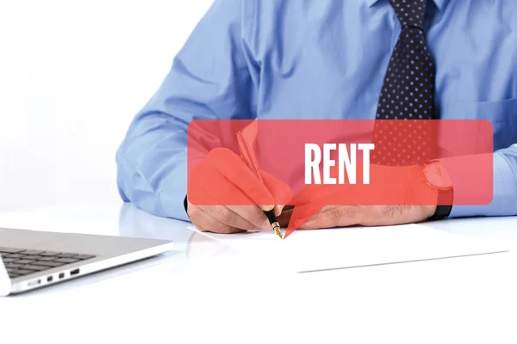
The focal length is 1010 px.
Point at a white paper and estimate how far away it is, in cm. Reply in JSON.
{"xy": [354, 245], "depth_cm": 93.7}
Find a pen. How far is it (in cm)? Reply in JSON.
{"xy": [257, 173], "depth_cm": 101.4}
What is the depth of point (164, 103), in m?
1.352
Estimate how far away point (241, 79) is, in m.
1.418
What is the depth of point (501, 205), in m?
1.113
